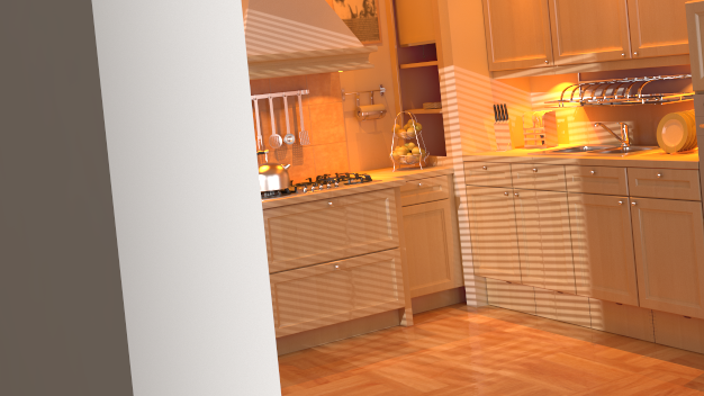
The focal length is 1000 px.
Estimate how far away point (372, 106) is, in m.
6.540
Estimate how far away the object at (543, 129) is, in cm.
617.8
